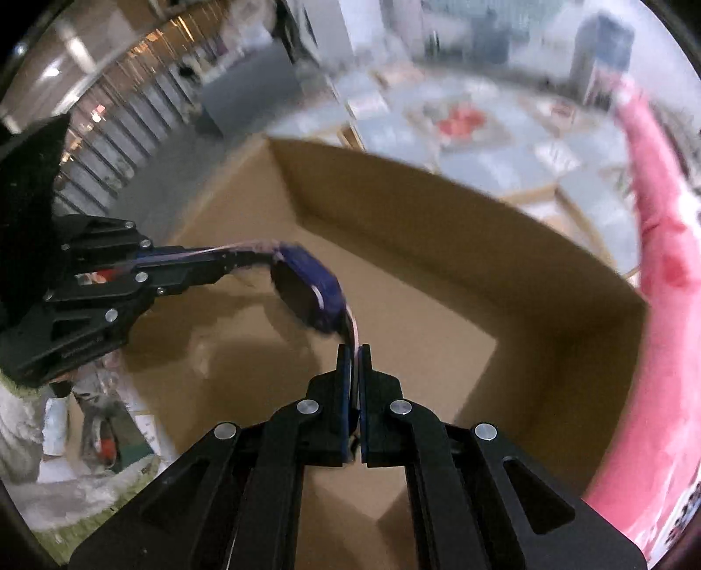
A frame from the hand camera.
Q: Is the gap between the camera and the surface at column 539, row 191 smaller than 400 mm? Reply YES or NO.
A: YES
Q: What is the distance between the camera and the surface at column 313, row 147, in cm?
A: about 17.6 cm
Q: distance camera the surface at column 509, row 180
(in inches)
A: about 8.9 in
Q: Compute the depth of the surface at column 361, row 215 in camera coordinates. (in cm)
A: about 21.5 cm
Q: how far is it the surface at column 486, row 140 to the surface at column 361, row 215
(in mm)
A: about 197 mm
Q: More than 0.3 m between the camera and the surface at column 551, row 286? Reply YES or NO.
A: NO
